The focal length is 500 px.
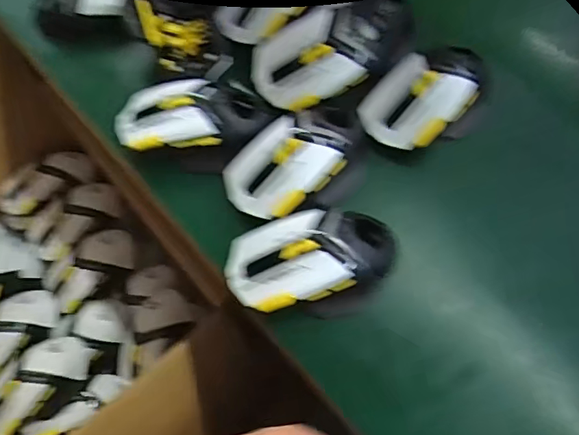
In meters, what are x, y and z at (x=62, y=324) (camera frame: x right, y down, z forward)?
(-0.270, 0.128, 0.601)

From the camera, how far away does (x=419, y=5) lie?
1.150 metres

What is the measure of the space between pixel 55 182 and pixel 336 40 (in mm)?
432

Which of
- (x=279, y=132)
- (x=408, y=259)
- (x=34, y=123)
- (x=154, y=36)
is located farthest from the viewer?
(x=408, y=259)

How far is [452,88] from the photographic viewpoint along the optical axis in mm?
379

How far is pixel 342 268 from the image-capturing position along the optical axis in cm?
33.4

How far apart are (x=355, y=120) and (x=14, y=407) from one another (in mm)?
451

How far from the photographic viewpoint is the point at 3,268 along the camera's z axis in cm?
61.0

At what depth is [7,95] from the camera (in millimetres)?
554

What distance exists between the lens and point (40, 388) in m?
0.528

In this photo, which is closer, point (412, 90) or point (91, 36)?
point (412, 90)

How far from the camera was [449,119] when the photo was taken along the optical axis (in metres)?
0.377

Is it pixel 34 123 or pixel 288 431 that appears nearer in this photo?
pixel 288 431

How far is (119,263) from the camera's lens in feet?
2.031

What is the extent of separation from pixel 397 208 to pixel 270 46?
47.3 cm

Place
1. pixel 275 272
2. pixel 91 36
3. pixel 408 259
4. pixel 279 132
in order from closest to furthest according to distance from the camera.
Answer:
pixel 275 272 < pixel 279 132 < pixel 91 36 < pixel 408 259

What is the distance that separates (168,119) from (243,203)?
0.085 meters

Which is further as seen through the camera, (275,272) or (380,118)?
(380,118)

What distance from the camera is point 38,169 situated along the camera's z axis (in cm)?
64.7

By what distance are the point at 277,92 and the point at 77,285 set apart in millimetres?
357

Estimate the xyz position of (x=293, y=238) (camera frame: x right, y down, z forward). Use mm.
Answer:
(3, 14, 346)

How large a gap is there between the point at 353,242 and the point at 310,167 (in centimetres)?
6.4

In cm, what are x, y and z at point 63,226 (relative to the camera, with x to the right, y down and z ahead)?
(-27.6, 1.0, 61.5)
